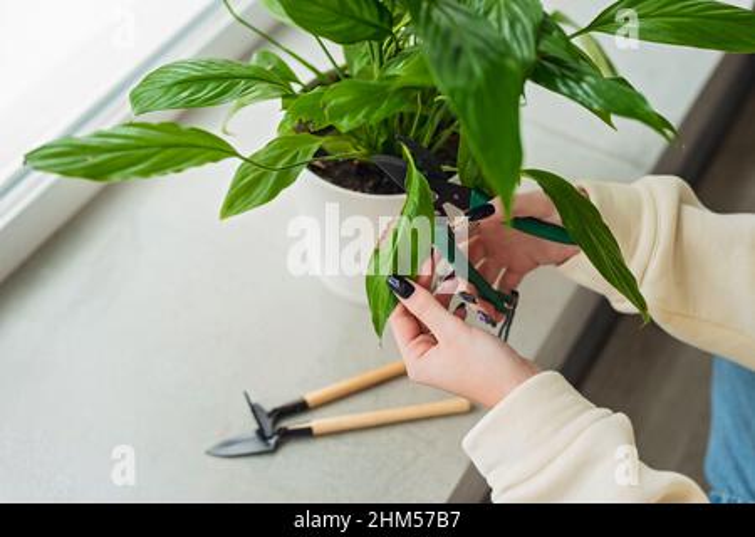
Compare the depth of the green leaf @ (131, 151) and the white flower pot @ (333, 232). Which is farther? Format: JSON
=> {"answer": "white flower pot"}
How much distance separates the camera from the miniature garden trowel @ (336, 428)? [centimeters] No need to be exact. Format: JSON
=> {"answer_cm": 123}
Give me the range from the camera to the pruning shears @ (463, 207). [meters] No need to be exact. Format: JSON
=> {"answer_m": 1.12}
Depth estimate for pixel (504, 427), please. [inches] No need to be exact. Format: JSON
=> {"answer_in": 43}
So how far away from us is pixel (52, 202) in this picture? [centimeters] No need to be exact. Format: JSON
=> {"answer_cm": 132}
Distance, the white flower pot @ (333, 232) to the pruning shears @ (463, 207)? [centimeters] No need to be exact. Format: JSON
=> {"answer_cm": 15}
